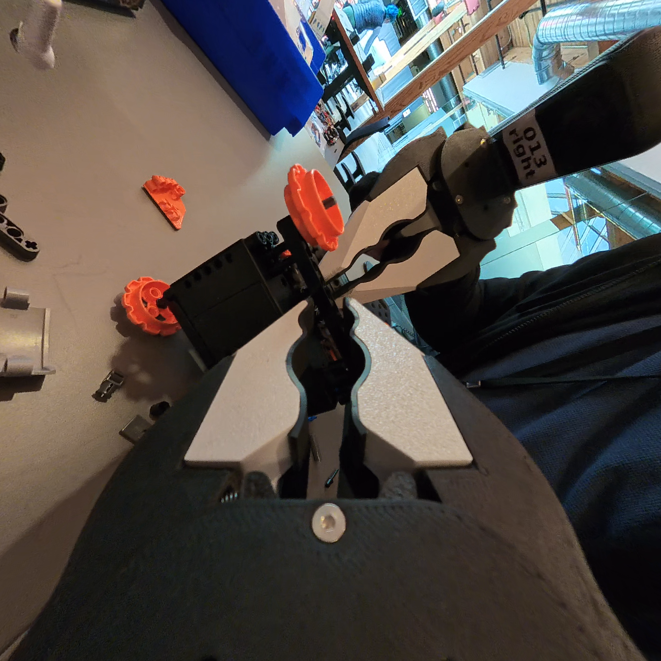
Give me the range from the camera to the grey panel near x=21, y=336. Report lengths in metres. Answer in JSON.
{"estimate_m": 0.130}
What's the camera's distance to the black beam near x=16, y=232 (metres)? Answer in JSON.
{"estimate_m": 0.141}
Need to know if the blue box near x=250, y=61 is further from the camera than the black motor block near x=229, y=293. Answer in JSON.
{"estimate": true}
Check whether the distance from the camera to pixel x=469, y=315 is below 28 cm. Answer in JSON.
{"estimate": false}
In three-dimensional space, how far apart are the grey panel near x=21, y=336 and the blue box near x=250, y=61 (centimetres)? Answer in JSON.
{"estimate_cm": 42.7}
